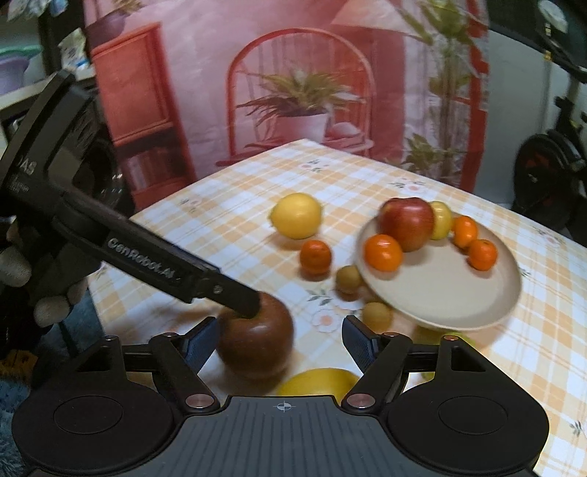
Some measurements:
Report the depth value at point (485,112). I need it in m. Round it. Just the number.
0.68

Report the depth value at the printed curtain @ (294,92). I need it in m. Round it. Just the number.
0.62

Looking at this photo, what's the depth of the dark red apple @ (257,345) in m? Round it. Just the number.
0.17

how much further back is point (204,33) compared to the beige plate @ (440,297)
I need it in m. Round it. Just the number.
0.25

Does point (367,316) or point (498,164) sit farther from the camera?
point (498,164)

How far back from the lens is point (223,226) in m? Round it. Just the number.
0.39

